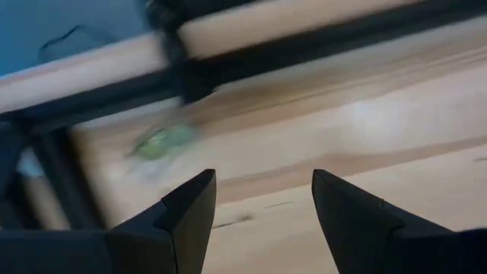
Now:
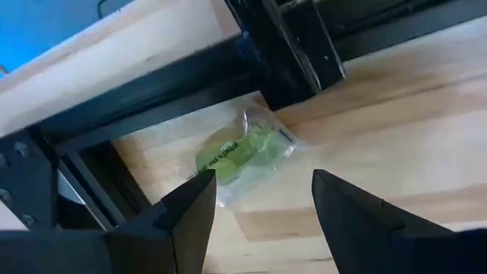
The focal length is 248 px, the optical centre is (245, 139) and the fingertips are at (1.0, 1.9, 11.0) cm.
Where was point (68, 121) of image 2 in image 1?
[43, 110]
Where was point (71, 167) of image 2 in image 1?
[39, 144]
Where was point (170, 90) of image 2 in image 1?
[113, 98]
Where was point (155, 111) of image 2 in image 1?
[104, 108]
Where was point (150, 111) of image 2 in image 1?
[100, 108]
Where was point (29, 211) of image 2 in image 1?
out of view
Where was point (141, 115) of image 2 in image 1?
[94, 110]
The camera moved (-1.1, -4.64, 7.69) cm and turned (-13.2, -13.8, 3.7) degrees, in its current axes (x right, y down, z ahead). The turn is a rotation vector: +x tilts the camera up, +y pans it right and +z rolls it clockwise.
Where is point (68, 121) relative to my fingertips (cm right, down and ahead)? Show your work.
In image 1: (43, 110)
Lens distortion: small
Corrected for the turn = (43, 110) rotated by (13.2, 13.8, -3.7) degrees = (118, 68)
Shift in y = 68 - 121 = -53 px
Pixels from centre = 68 - 139 = -71 px
Depth = (focal length * move down - pixels from centre * move ahead) / shift = (248 * (-4.64) - (-71) * 7.69) / (-53) = (-1150.72 - (-545.99)) / (-53) = -604.73 / (-53) = 11.4 cm
Right of the camera ≈ -8.3 cm
Down from the camera ≈ -0.8 cm
Offset = (right, down, depth) - fingertips = (-8.3, -0.8, 11.4) - (1.0, 1.9, 11.0) = (-9.3, -2.7, 0.4) cm
Between the fingers? no
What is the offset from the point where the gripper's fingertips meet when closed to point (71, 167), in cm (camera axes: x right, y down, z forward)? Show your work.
In image 1: (39, 144)
Lens distortion: small
Corrected for the turn = (39, 144) rotated by (13.2, 13.8, -3.7) degrees = (121, 99)
Shift in y = 99 - 167 = -68 px
Pixels from centre = 99 - 139 = -40 px
Depth = (focal length * move down - pixels from centre * move ahead) / shift = (248 * (-4.64) - (-40) * 7.69) / (-68) = (-1150.72 - (-307.6)) / (-68) = -843.12 / (-68) = 12.4 cm
Right of the camera = (x - centre x) * depth / focal length = (71 - 245) * 12.4 / 248 = -8.7 cm
Down from the camera = (y - centre y) * depth / focal length = (167 - 139) * 12.4 / 248 = 1.4 cm
Offset = (right, down, depth) - fingertips = (-8.7, 1.4, 12.4) - (1.0, 1.9, 11.0) = (-9.7, -0.5, 1.4) cm
Between the fingers? no
